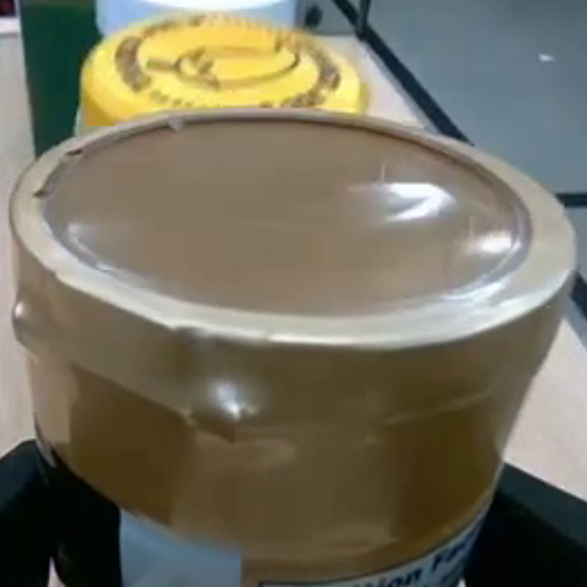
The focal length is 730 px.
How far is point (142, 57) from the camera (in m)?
0.120
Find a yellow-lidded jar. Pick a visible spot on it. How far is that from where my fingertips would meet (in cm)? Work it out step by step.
Where the fingertips would meet: pixel (262, 480), depth ≈ 10.9 cm
Yellow-lidded jar: pixel (190, 59), depth ≈ 12.0 cm
Ahead = object depth − fingertip depth = 12.0 − 10.9 = 1.1 cm
Right of the fingertips ≈ -1.1 cm
Down from the fingertips ≈ -6.7 cm
Straight-line distance = √(ahead² + right² + down²) = √(1.1² + (-1.1)² + (-6.7)²) = 6.9 cm
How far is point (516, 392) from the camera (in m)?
0.069
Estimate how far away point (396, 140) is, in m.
0.093
